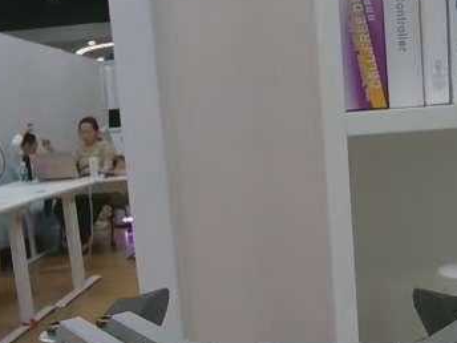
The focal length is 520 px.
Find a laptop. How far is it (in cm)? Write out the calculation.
Location: (55, 165)
Edge pixels: (35, 166), (76, 166)
Size in pixels = 76 - 35 = 41 px
Physical size ~ 31.4 cm
Depth = focal length * physical size / size in pixels = 520 * 31.4 / 41 = 398.2 cm
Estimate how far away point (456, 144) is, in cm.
63.9
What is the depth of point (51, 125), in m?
5.45
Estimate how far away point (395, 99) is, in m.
0.46
